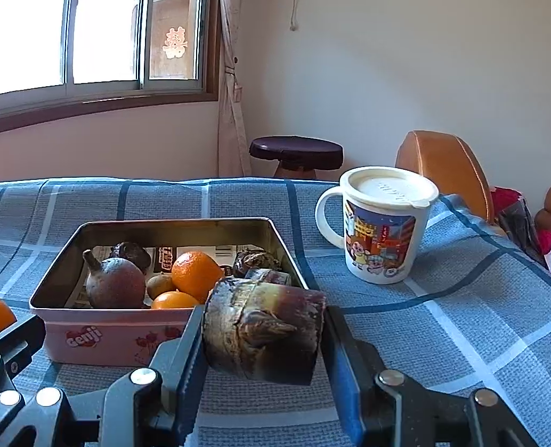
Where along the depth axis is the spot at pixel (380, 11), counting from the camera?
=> 1.93 m, roughly.
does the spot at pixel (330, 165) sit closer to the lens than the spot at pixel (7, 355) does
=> No.
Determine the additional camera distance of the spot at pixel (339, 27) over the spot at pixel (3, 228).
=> Something like 1.75 m.
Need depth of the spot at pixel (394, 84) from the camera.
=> About 2.10 m from the camera.
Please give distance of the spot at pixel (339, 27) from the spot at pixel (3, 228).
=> They're about 2.43 m apart.
